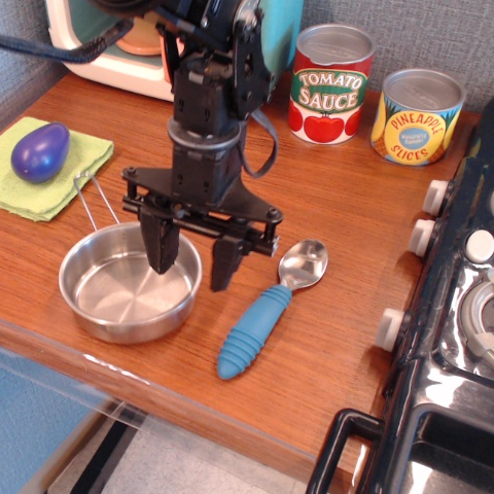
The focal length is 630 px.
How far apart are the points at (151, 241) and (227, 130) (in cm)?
9.3
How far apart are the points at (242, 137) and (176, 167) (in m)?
0.046
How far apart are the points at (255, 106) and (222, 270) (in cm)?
10.2
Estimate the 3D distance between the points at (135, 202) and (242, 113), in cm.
10.0
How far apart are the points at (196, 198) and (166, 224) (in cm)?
4.2
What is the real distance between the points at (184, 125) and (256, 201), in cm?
6.5
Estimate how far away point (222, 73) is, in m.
0.319
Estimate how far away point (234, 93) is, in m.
0.316
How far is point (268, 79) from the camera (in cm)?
34.0
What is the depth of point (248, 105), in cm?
33.2
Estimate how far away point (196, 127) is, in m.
0.335
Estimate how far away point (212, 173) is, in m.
0.348
